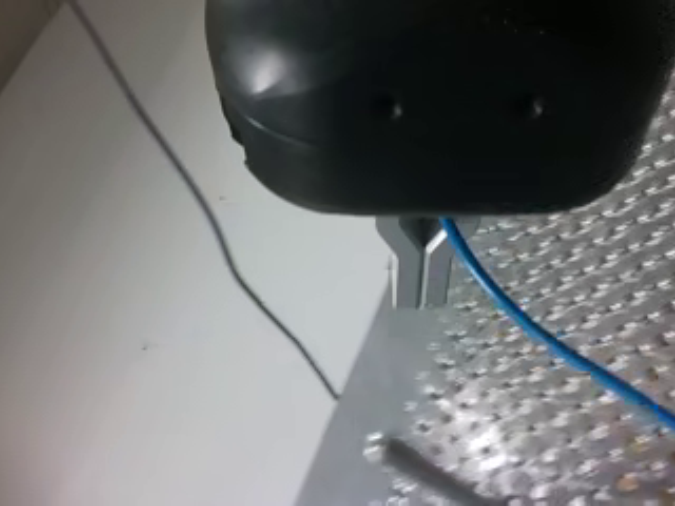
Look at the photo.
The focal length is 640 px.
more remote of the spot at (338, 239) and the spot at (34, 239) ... The spot at (34, 239).
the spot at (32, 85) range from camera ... 2.2 m.
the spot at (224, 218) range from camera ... 1.5 m.
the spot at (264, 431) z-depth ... 1.2 m.
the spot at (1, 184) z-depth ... 2.0 m.
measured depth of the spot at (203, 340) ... 1.4 m.
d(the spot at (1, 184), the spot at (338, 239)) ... 1.2 m.
